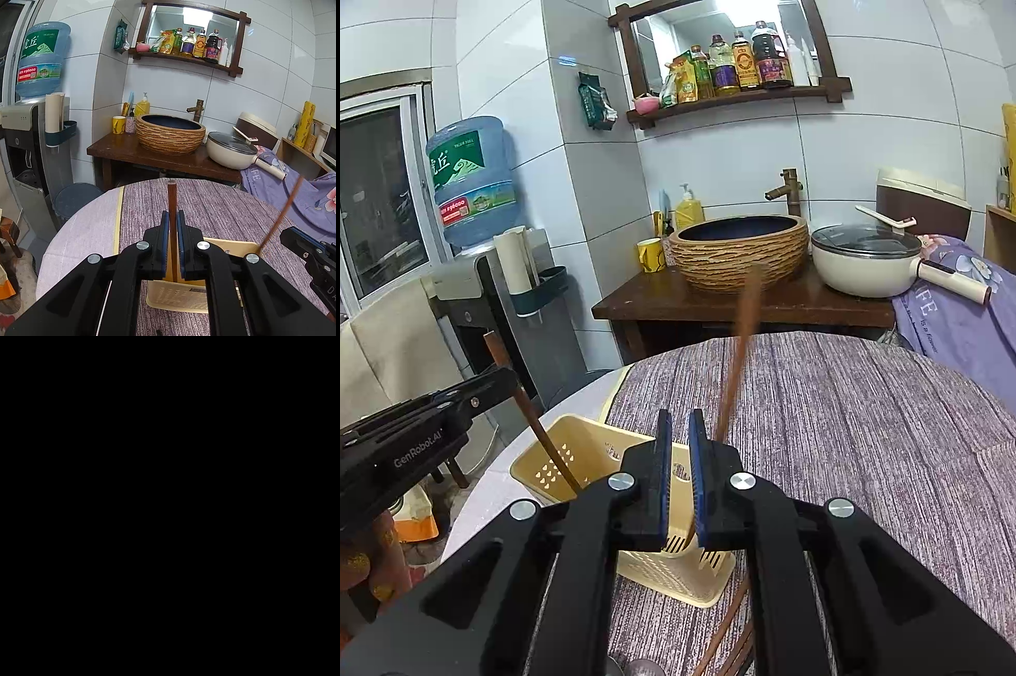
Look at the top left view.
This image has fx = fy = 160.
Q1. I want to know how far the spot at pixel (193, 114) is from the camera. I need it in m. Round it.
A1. about 1.06 m

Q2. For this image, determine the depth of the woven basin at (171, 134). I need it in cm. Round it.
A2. about 70 cm

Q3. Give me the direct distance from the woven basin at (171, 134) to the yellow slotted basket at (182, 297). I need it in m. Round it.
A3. about 0.63 m

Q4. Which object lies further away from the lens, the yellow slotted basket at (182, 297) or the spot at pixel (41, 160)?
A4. the spot at pixel (41, 160)

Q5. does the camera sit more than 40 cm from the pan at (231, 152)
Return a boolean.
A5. true

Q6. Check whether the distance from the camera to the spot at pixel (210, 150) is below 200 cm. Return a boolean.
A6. true

